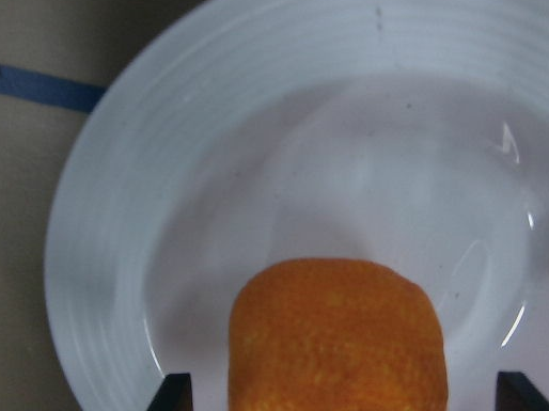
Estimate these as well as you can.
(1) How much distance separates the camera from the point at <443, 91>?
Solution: approx. 15.4 centimeters
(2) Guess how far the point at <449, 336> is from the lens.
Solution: approx. 19.4 centimeters
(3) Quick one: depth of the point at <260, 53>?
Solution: approx. 14.3 centimeters
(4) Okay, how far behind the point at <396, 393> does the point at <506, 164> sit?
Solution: approx. 2.4 centimeters
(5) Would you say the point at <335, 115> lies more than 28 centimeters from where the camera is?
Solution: no
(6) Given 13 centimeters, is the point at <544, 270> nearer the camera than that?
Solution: no
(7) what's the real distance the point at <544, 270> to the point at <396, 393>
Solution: approx. 7.8 centimeters
